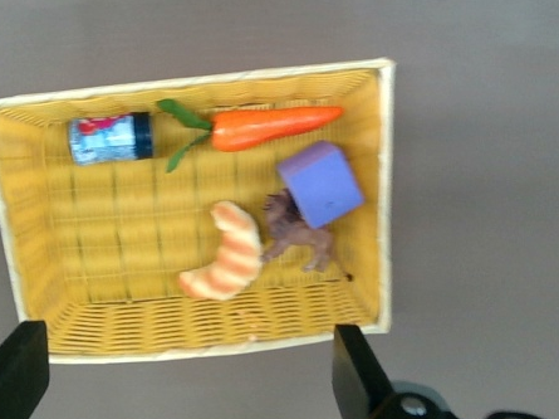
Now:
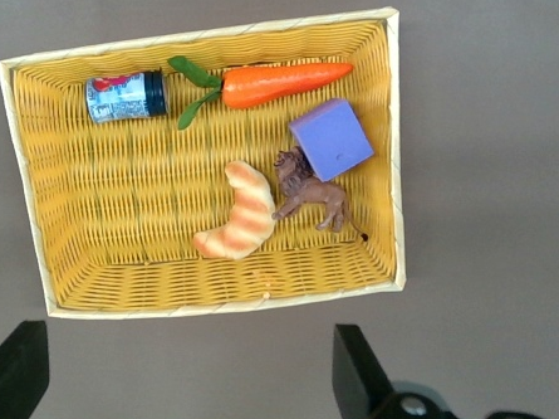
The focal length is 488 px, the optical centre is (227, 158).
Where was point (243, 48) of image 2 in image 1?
[235, 92]
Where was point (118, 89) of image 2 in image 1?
[105, 133]
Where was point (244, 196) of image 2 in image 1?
[231, 239]
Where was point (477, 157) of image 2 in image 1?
[460, 199]
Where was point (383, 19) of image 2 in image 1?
[377, 69]
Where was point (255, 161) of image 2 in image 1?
[243, 201]
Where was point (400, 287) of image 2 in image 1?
[384, 330]
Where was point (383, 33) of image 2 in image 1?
[377, 82]
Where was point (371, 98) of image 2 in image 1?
[361, 143]
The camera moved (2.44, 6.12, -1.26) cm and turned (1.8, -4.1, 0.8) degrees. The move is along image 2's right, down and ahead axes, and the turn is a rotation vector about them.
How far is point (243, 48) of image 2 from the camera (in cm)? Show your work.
Same point in image 1: (235, 92)
Lens distortion: small
With the camera's turn undone = (235, 92) rotated by (-1.8, 4.1, -0.8) degrees = (269, 107)
Shift in y = 107 - 48 = 59 px
Pixels from centre = 107 - 158 = -51 px
Depth = (focal length · move down - pixels from centre · move ahead) / shift = (488 · 6.12 - (-51) · (-1.26)) / 59 = (2986.56 - 64.26) / 59 = 2922.3 / 59 = 49.5 cm
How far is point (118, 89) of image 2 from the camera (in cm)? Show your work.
Same point in image 1: (105, 133)
Lens distortion: small
With the camera's turn undone = (105, 133) rotated by (-1.8, 4.1, -0.8) degrees = (141, 150)
Shift in y = 150 - 89 = 61 px
Pixels from centre = 150 - 158 = -8 px
Depth = (focal length · move down - pixels from centre · move ahead) / shift = (488 · 6.12 - (-8) · (-1.26)) / 61 = (2986.56 - 10.08) / 61 = 2976.48 / 61 = 48.8 cm
